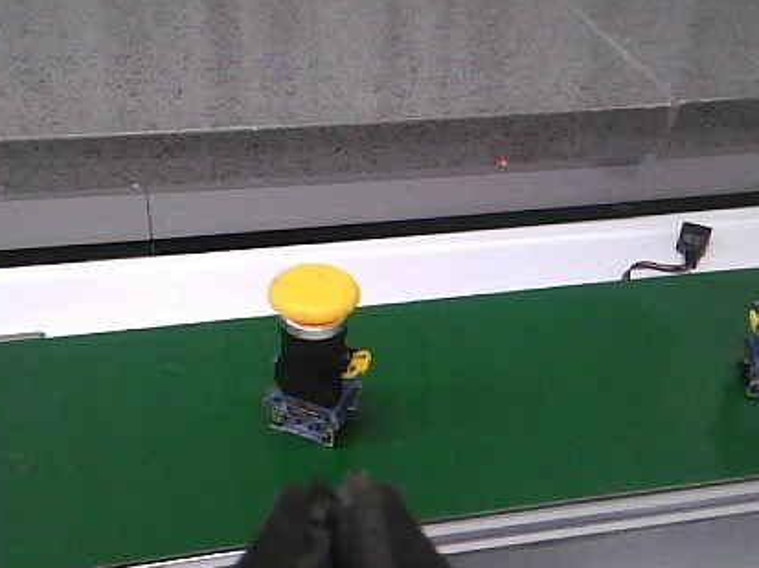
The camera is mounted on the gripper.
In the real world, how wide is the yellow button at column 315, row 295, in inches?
1.5
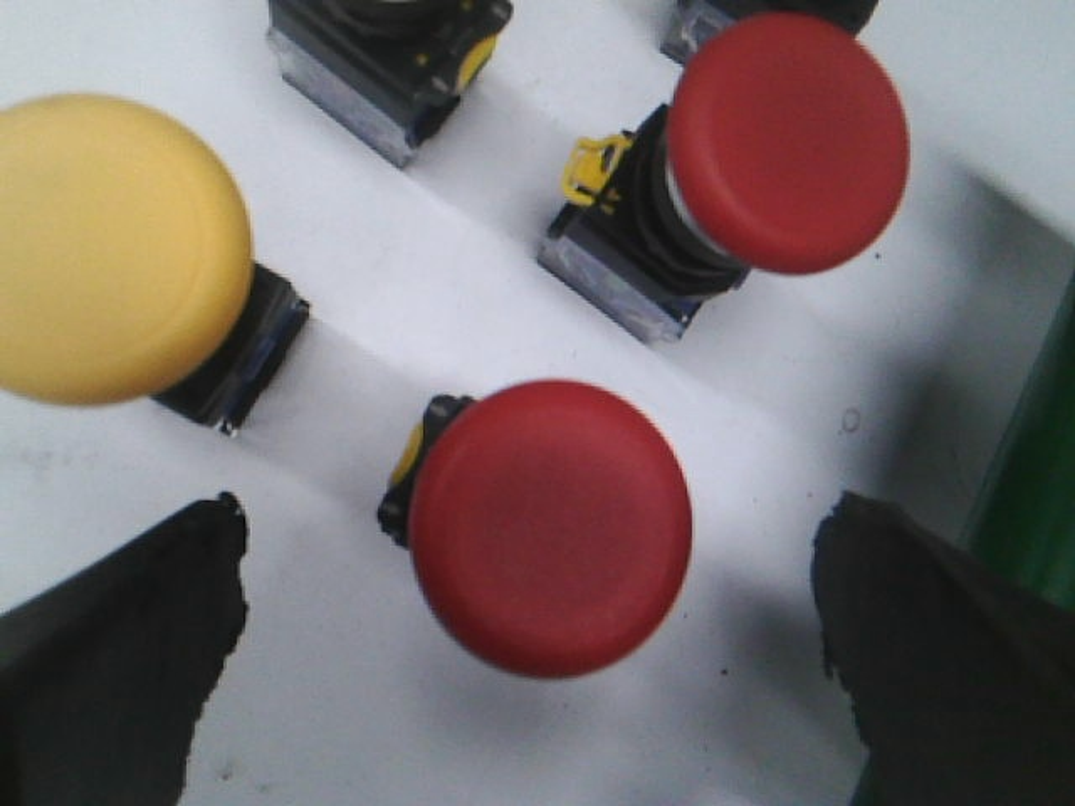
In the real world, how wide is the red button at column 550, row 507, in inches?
1.5
